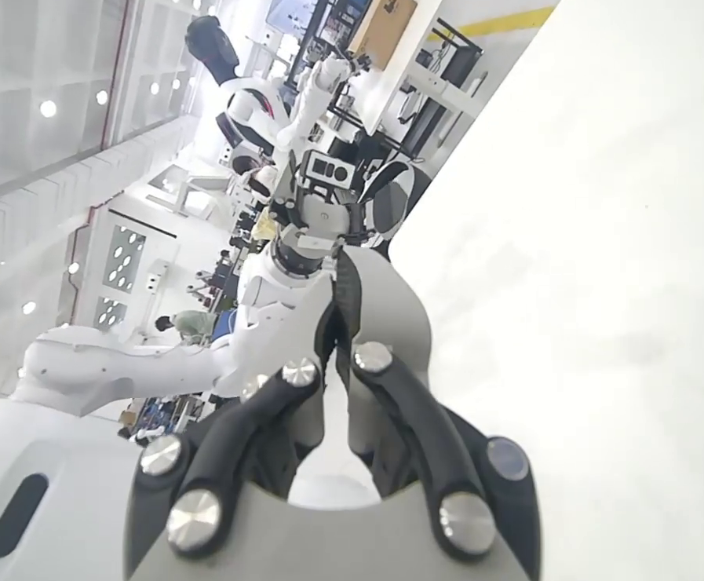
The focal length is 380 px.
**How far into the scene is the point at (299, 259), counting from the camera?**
~40.8 cm

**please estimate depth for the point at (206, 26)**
~148.8 cm

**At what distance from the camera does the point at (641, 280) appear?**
~27.9 cm

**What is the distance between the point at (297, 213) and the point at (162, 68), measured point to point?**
~657.1 cm

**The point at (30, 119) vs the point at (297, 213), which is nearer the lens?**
the point at (297, 213)

